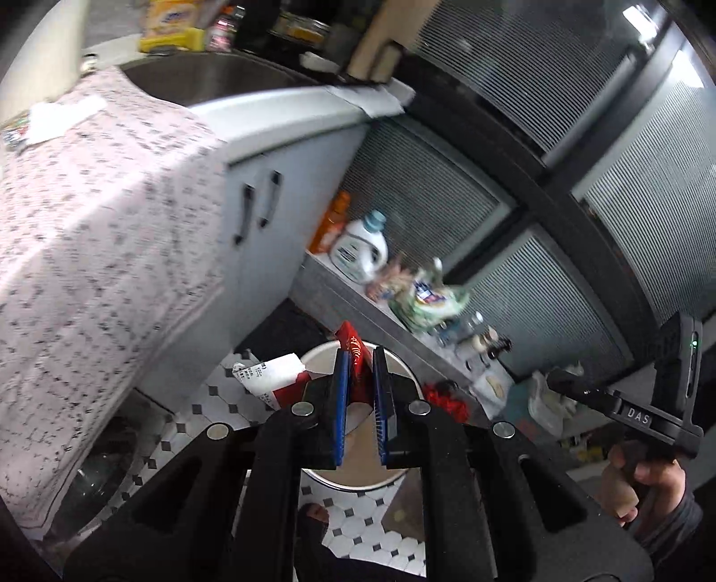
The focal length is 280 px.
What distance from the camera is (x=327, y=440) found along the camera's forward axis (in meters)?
0.067

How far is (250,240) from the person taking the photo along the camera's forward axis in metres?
0.480

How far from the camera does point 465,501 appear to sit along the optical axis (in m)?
0.042

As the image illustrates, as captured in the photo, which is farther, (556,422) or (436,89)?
(556,422)

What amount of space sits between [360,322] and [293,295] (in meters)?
0.308

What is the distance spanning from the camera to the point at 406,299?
0.871 metres

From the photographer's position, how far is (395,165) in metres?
0.739

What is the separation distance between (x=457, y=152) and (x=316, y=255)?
1.831 feet

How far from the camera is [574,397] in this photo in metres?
0.155

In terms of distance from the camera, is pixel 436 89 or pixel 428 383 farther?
pixel 428 383

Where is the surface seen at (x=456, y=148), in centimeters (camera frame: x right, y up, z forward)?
(25.9, 36.3, 62.8)

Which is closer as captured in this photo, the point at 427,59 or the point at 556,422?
the point at 427,59

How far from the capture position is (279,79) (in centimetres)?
42.9

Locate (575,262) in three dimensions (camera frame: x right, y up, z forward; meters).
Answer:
(0.621, 0.071, 0.602)

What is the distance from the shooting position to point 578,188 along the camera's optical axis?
49.8 cm

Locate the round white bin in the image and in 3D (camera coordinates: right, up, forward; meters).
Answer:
(402,365), at (0.077, -0.132, 0.449)

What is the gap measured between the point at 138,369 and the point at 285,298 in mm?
843

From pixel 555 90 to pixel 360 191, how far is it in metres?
0.672
